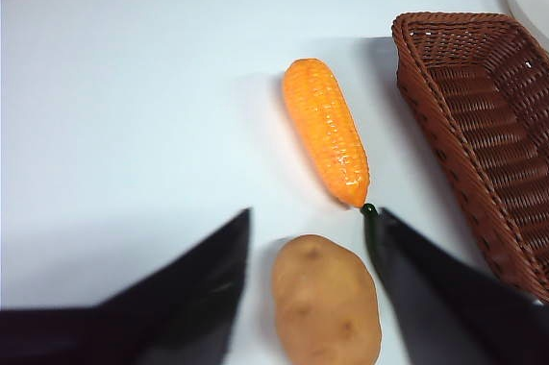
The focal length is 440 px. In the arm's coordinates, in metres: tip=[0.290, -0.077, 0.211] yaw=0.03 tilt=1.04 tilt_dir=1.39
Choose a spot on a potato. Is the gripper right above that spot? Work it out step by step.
Potato: at (328, 326)
Where the gripper would land: (213, 349)
Offset right in the picture: about 0.050 m
Offset up in the picture: about 0.002 m
Picture right, in the arm's axes = (cos(yaw), sin(yaw)) = (cos(0.03), sin(0.03)) = (1.000, 0.030)
Picture up, in the arm's axes = (-sin(yaw), cos(yaw)) = (-0.030, 1.000)
Move = offset right * picture right + offset up * picture up = 0.050 * (1.000, 0.030) + 0.002 * (-0.030, 1.000) = (0.050, 0.004) m
New position = tip + move = (0.290, -0.077) + (0.050, 0.004) = (0.340, -0.073) m
Distance to move = sqrt(0.050^2 + 0.004^2) = 0.050 m
Lined up (within 0.02 m)? 0.050 >= 0.02, so no
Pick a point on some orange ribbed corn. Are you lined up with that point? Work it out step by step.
Orange ribbed corn: at (314, 101)
Where the gripper would land: (213, 349)
Offset right in the picture: about 0.046 m
Offset up in the picture: about 0.174 m
Picture right, in the arm's axes = (cos(yaw), sin(yaw)) = (cos(0.03), sin(0.03)) = (1.000, 0.030)
Picture up, in the arm's axes = (-sin(yaw), cos(yaw)) = (-0.030, 1.000)
Move = offset right * picture right + offset up * picture up = 0.046 * (1.000, 0.030) + 0.174 * (-0.030, 1.000) = (0.041, 0.175) m
New position = tip + move = (0.290, -0.077) + (0.041, 0.175) = (0.331, 0.098) m
Distance to move = sqrt(0.041^2 + 0.175^2) = 0.180 m
Lined up (within 0.02 m)? 0.180 >= 0.02, so no
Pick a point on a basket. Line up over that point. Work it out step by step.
Basket: at (524, 156)
Where the gripper would land: (213, 349)
Offset right in the picture: about 0.283 m
Offset up in the picture: about 0.194 m
Picture right, in the arm's axes = (cos(yaw), sin(yaw)) = (cos(0.03), sin(0.03)) = (1.000, 0.030)
Picture up, in the arm's axes = (-sin(yaw), cos(yaw)) = (-0.030, 1.000)
Move = offset right * picture right + offset up * picture up = 0.283 * (1.000, 0.030) + 0.194 * (-0.030, 1.000) = (0.277, 0.202) m
New position = tip + move = (0.290, -0.077) + (0.277, 0.202) = (0.567, 0.125) m
Distance to move = sqrt(0.277^2 + 0.202^2) = 0.343 m
Lined up before moving (within 0.02 m)? 0.343 >= 0.02, so no
